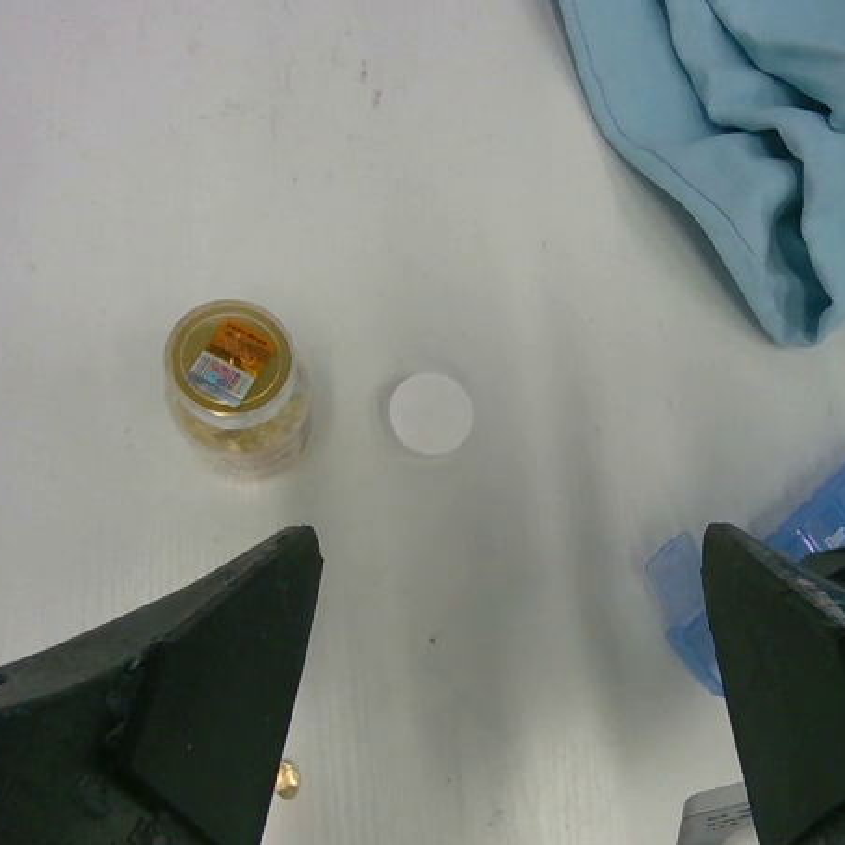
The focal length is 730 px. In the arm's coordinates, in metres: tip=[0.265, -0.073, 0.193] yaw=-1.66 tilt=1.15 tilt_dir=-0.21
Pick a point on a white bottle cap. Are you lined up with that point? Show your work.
White bottle cap: pixel (429, 411)
Spot straight below the gripper: (404, 588)
Gap right in the picture ≈ 0.008 m
Gap up in the picture ≈ 0.081 m
Picture right, in the arm's axes = (cos(yaw), sin(yaw)) = (cos(-1.66), sin(-1.66)) = (-0.089, -0.996)
Picture up, in the arm's axes = (-sin(yaw), cos(yaw)) = (0.996, -0.089)
Move = gap right × picture right + gap up × picture up = 0.008 × (-0.089, -0.996) + 0.081 × (0.996, -0.089) = (0.080, -0.015) m
New position = tip + move = (0.265, -0.073) + (0.080, -0.015) = (0.345, -0.088) m
Length of the move = √(0.080² + (-0.015)²) = 0.081 m
Lined up (within 0.02 m)? 0.081 ≥ 0.02, so no
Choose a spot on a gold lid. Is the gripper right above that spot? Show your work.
Gold lid: pixel (234, 381)
Spot straight below the gripper: (404, 588)
Gap right in the picture ≈ -0.066 m
Gap up in the picture ≈ 0.057 m
Picture right, in the arm's axes = (cos(yaw), sin(yaw)) = (cos(-1.66), sin(-1.66)) = (-0.089, -0.996)
Picture up, in the arm's axes = (-sin(yaw), cos(yaw)) = (0.996, -0.089)
Move = gap right × picture right + gap up × picture up = -0.066 × (-0.089, -0.996) + 0.057 × (0.996, -0.089) = (0.063, 0.061) m
New position = tip + move = (0.265, -0.073) + (0.063, 0.061) = (0.328, -0.012) m
Length of the move = √(0.063² + 0.061²) = 0.088 m
Lined up (within 0.02 m)? 0.088 ≥ 0.02, so no
